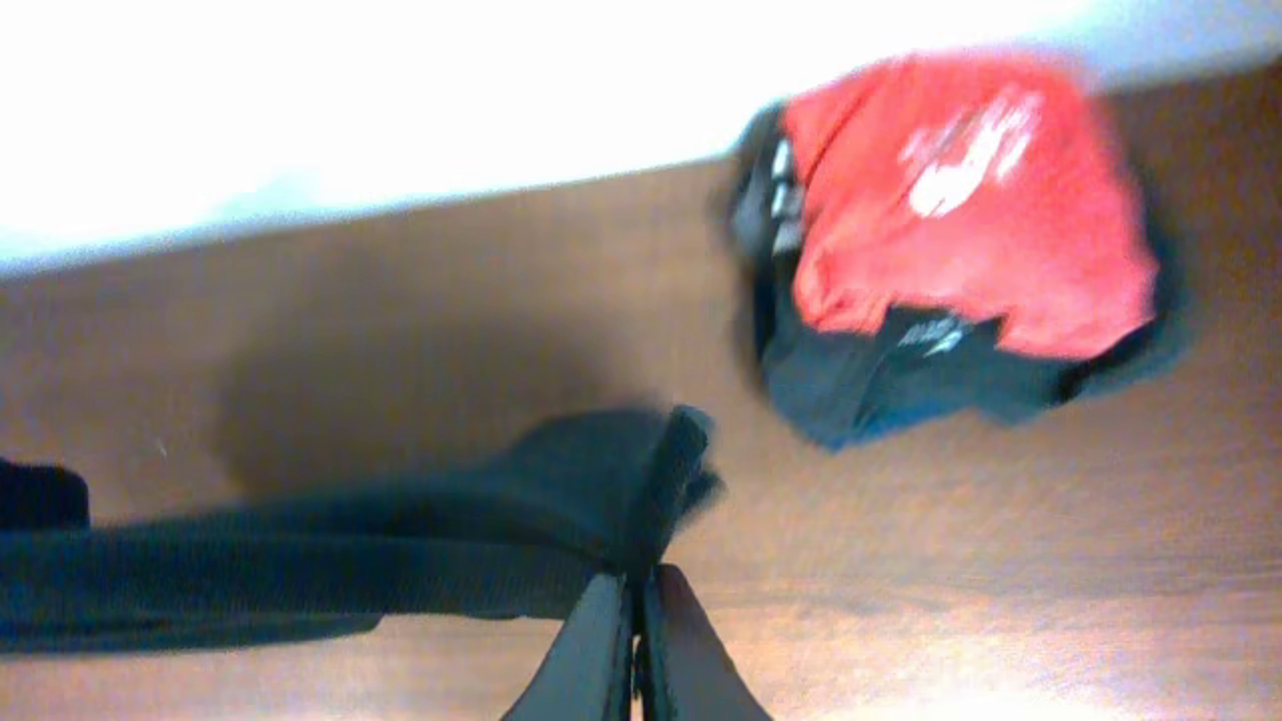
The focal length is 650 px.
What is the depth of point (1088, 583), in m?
0.45
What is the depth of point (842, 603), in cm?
47.7
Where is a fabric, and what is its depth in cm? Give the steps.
Location: (972, 213)
Edges: (806, 207), (1138, 207)
Size in pixels = 1138 - 806 = 332 px
True size ≈ 22.1 cm
Depth = focal length · true size / size in pixels = 650 · 22.1 / 332 = 43.3 cm
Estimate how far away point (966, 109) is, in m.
0.46
